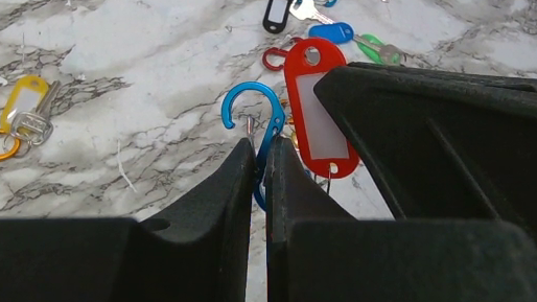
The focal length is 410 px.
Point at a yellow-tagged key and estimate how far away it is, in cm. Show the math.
Position in the image: (31, 88)
Opposite edges: (1, 129), (38, 77)
Size in the image = √((38 − 1)² + (129 − 77)²) = 64 px
True size ≈ 4.6 cm
Depth = focal length × true size / size in the image = 410 × 4.6 / 64 = 29.5 cm
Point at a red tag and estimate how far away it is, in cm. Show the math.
Position in the image: (328, 154)
Opposite edges: (311, 38), (329, 176)
Size in the image = √((329 − 311)² + (176 − 38)²) = 139 px
True size ≈ 4.9 cm
Depth = focal length × true size / size in the image = 410 × 4.9 / 139 = 14.5 cm
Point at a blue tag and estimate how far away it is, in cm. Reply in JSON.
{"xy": [337, 32], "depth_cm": 39.9}
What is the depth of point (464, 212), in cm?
11.0
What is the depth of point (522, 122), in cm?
9.8
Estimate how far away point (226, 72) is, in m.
0.357
